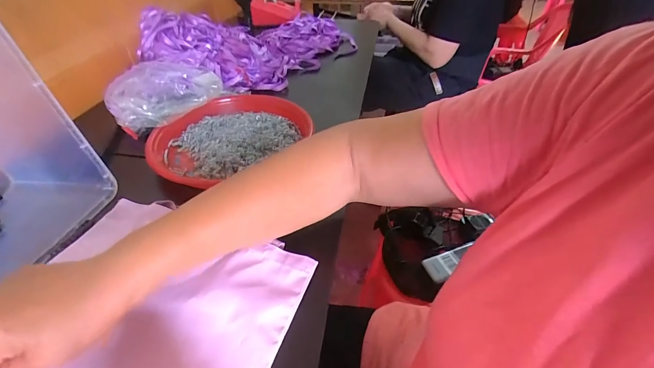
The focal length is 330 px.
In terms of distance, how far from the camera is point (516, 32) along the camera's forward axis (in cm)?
195.5

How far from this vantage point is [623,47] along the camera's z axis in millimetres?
181

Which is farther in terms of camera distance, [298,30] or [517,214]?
[298,30]

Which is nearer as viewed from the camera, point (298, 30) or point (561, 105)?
point (561, 105)

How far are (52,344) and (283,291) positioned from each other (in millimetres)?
170

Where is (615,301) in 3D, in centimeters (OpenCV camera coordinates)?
(14.4, 5.8, 16.3)

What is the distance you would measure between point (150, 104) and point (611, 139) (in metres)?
0.531

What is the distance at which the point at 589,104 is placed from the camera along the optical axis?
0.183 metres

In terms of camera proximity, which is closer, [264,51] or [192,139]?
[192,139]

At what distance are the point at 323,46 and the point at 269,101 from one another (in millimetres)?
319

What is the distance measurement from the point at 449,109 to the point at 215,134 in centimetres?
36.6

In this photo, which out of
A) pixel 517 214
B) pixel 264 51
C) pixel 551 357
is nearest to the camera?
pixel 551 357

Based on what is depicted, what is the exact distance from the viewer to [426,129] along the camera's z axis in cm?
26.6

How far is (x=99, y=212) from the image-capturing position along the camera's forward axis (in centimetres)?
38.9

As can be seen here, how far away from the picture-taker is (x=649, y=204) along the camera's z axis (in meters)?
0.159

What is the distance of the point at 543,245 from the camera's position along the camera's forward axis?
201 mm

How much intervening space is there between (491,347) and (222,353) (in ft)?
0.676

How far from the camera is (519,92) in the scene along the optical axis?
219mm

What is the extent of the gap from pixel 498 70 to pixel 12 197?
2022 millimetres

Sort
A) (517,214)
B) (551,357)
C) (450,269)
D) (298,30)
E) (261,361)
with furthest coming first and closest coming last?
(298,30) > (450,269) > (261,361) > (517,214) > (551,357)

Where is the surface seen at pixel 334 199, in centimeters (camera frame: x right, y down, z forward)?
(0.8, 1.5, 32.6)

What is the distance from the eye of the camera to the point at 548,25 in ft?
5.426

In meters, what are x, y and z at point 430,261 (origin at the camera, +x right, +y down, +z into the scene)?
(0.197, 0.148, 0.624)
